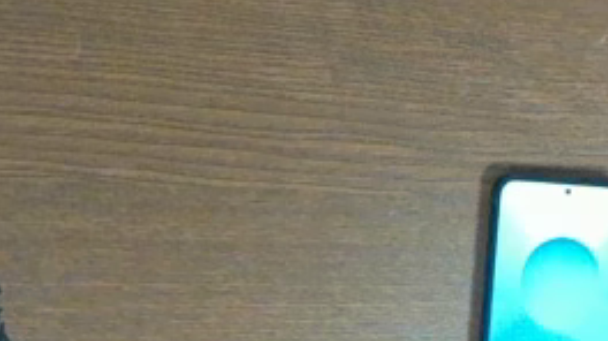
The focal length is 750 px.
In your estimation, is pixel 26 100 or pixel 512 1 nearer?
pixel 26 100

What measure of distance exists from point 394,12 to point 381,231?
106 mm

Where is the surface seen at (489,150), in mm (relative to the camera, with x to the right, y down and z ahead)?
(93, -10, 371)

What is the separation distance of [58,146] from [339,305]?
0.481 ft

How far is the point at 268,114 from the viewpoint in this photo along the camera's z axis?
351 mm

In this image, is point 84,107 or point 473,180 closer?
point 84,107

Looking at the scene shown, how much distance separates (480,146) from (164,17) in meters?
0.165

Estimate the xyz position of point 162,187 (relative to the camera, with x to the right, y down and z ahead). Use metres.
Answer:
(-0.063, 0.007, 0.345)

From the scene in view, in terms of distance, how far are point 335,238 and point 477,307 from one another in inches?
3.18

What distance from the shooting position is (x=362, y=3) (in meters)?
0.355

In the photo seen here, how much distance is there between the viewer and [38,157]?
336mm

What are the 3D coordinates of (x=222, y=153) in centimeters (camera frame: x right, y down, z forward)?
(-3.7, -0.9, 34.9)

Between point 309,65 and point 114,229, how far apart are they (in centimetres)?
11.5

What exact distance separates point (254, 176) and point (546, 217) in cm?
14.5

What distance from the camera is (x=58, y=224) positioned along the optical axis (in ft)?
1.112

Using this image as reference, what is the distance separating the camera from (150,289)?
347 millimetres

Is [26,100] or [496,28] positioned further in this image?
[496,28]

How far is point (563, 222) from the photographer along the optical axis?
0.368 m

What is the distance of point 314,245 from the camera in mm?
359

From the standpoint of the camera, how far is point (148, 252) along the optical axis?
34.6 centimetres

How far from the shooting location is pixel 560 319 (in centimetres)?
37.1
